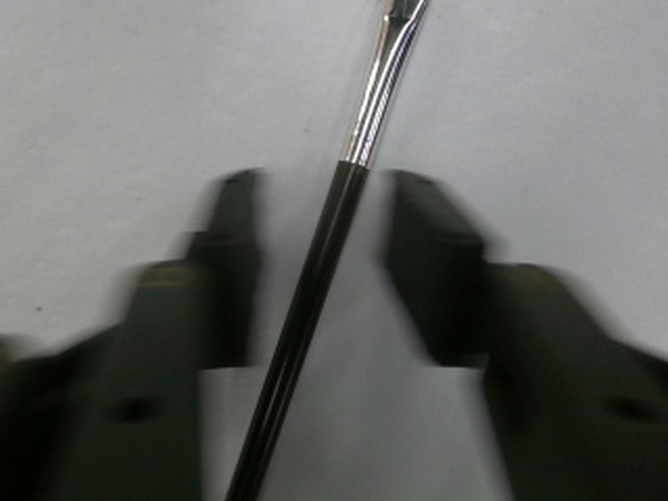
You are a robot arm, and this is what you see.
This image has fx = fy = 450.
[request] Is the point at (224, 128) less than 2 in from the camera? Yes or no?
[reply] no
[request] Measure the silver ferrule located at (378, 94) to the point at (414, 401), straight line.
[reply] ~3.0 in
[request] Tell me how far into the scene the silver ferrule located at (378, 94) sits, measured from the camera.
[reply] Around 4.3 in.
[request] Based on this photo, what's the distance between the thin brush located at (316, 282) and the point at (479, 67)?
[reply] Roughly 2.5 in.
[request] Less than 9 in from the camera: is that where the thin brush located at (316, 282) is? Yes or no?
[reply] yes
